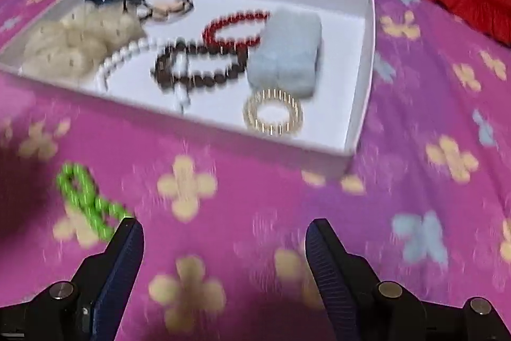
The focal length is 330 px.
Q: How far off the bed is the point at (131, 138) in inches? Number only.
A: 0
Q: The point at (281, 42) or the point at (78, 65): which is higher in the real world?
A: point at (281, 42)
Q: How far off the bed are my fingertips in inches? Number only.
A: 2
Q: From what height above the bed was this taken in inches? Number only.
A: 7
